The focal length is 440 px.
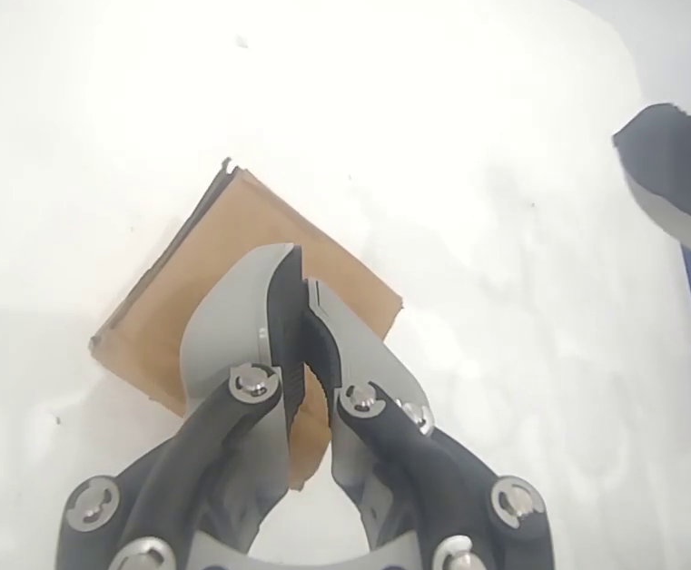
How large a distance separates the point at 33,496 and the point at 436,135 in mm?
322

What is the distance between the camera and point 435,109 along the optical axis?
332 millimetres

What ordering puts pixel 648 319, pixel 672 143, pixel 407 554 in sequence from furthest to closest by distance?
pixel 648 319 → pixel 672 143 → pixel 407 554

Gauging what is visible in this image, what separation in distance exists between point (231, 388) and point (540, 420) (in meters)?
0.295

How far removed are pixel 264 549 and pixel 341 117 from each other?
255mm

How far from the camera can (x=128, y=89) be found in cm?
21.9

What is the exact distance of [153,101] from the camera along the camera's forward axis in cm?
22.5

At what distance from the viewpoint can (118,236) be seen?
0.203 metres

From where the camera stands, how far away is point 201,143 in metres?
0.233

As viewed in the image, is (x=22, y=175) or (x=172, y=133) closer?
(x=22, y=175)

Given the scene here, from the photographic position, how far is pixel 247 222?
149 millimetres

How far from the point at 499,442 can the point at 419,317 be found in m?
0.102

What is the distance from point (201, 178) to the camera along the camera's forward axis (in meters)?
0.229

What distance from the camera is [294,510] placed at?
0.712 ft

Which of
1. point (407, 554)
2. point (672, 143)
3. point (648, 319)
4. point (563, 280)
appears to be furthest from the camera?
point (648, 319)

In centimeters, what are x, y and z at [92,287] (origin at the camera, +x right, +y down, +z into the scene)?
(-11.8, 0.1, 19.2)

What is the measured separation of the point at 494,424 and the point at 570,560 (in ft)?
0.382

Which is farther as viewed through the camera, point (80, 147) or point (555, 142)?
point (555, 142)

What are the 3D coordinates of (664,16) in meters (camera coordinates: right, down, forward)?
(1.765, -1.481, 2.398)

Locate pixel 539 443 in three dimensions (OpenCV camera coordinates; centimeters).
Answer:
(13.7, 11.2, 31.3)

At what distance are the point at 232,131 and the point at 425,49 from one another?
0.186 m

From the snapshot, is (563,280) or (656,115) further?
(563,280)

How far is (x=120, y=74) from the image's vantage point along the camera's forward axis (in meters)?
0.219
